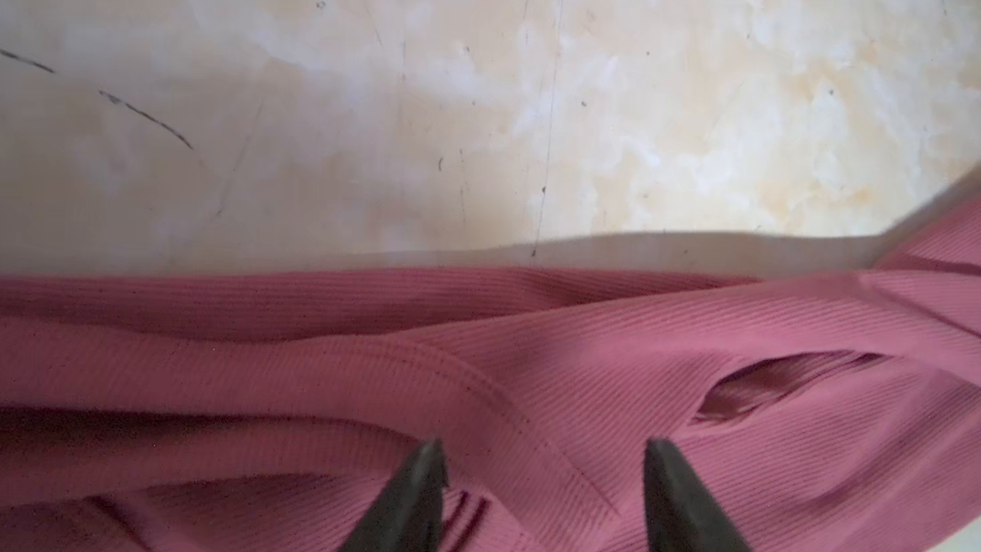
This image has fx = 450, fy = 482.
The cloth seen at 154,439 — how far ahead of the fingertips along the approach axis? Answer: About 1.0 centimetres along the axis.
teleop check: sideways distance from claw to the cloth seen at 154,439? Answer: 8.9 centimetres to the left or so.
